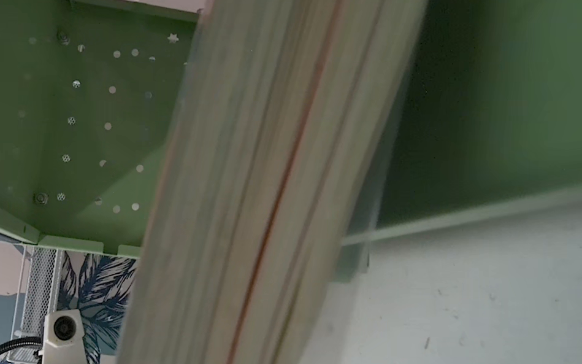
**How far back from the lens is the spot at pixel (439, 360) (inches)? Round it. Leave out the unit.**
11

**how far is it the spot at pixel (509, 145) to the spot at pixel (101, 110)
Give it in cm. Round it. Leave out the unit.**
30

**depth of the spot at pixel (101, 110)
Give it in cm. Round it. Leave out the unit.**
32

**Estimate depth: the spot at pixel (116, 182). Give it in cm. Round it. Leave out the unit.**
31

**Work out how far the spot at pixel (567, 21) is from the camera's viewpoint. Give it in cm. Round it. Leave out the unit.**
8

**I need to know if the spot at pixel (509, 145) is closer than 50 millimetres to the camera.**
no

